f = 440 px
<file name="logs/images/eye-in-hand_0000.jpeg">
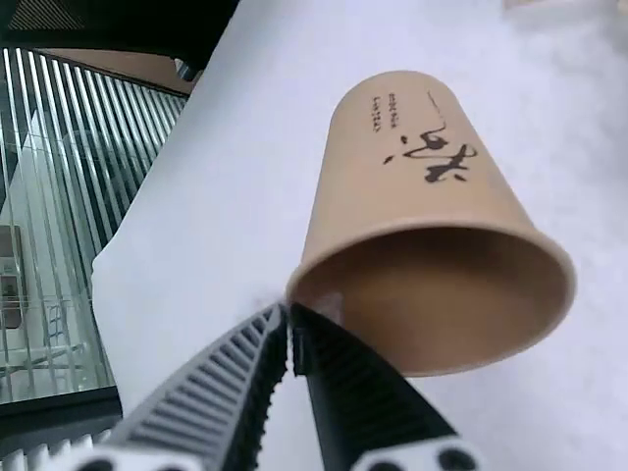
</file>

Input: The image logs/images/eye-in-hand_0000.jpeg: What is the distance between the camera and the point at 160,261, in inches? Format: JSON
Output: {"result_in": 19.9}
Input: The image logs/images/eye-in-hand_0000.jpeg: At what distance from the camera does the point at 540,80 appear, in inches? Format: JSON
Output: {"result_in": 8.9}
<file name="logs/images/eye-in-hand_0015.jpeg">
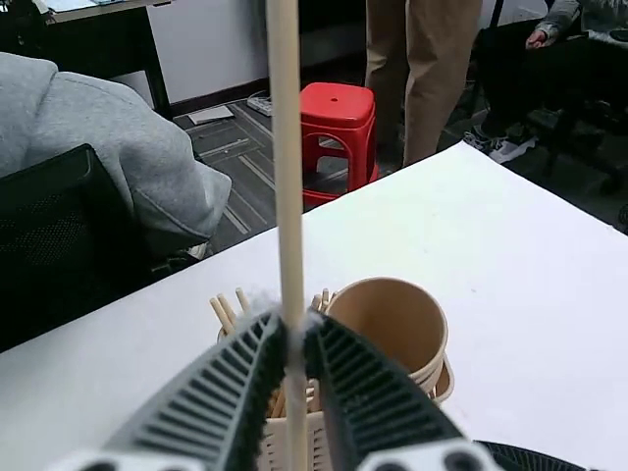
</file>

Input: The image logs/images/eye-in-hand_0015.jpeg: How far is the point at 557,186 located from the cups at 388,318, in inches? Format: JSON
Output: {"result_in": 68.8}
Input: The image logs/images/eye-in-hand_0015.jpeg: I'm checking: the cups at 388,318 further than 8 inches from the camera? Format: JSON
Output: {"result": true}
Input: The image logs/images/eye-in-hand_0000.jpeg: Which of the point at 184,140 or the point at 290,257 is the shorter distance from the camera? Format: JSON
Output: {"result": "point at 290,257"}
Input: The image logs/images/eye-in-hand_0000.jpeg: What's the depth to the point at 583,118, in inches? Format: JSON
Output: {"result_in": 8.4}
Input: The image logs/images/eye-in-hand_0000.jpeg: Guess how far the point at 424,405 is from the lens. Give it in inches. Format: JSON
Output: {"result_in": 3.6}
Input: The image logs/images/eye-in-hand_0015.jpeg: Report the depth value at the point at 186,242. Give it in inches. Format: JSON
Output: {"result_in": 25.6}
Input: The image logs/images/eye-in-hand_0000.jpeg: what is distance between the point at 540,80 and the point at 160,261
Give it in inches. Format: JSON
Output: {"result_in": 16.4}
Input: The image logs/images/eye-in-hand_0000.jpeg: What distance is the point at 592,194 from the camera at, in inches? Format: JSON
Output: {"result_in": 8.2}
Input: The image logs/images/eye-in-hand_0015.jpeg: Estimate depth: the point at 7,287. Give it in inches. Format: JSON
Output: {"result_in": 20.4}
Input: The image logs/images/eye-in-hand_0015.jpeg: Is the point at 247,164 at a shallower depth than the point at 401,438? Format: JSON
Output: {"result": false}
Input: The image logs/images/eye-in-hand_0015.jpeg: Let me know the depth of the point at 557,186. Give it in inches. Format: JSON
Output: {"result_in": 69.7}
